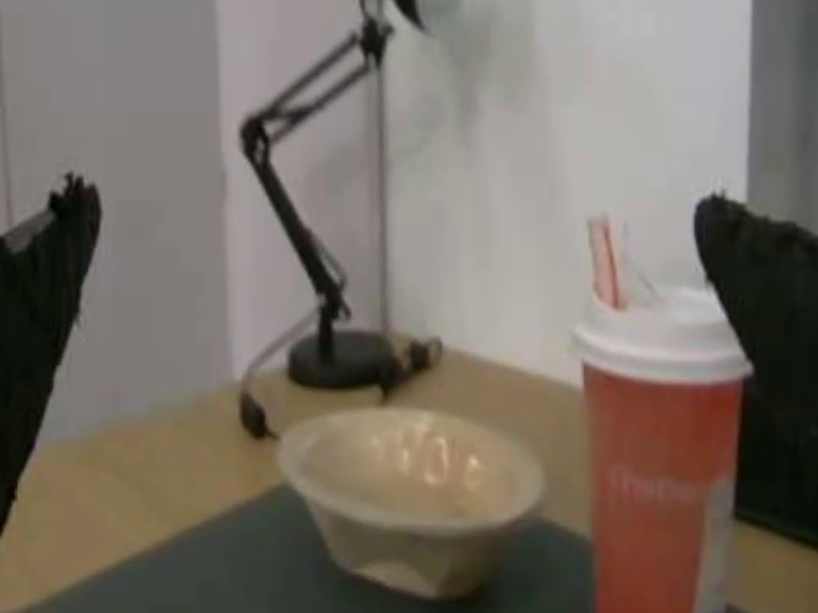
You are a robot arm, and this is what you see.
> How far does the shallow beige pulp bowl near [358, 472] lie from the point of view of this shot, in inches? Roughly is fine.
Looking through the camera, the shallow beige pulp bowl near [358, 472] is about 23in away.
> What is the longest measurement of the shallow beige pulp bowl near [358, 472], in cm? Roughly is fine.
End to end, the shallow beige pulp bowl near [358, 472] spans about 19cm.
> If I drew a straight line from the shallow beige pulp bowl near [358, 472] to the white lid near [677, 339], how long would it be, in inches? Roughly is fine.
The vector from the shallow beige pulp bowl near [358, 472] to the white lid near [677, 339] has a length of 12in.
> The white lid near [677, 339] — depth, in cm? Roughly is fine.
The distance between the lens and the white lid near [677, 339] is 35cm.
